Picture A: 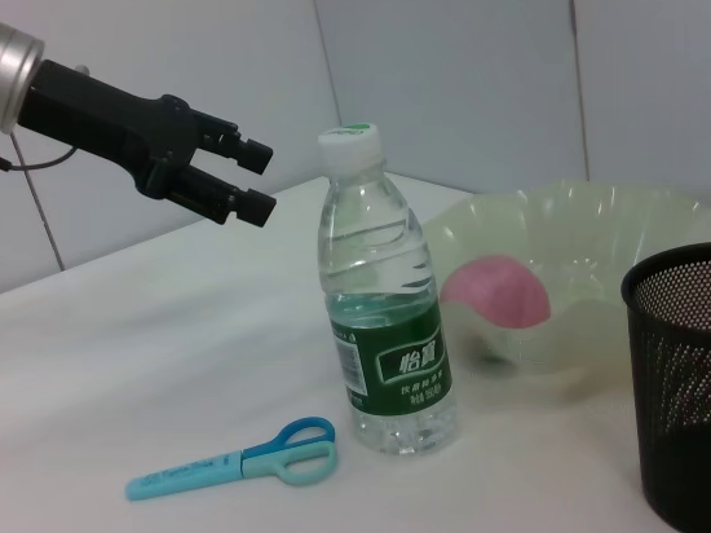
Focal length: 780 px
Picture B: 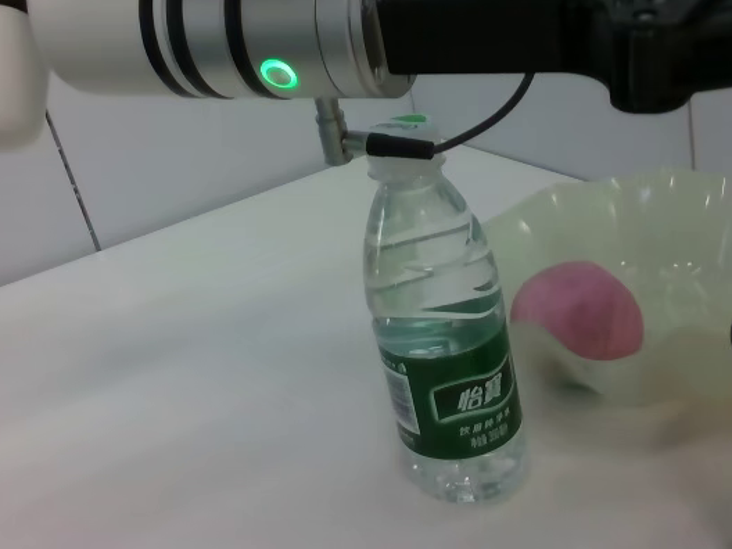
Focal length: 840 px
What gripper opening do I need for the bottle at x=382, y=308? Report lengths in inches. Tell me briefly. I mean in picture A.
About 2.3 inches across.
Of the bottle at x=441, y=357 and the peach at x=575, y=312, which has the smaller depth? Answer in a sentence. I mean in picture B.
The bottle is closer to the camera.
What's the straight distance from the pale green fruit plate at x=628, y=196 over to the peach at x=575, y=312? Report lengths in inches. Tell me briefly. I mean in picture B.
~5.9 inches
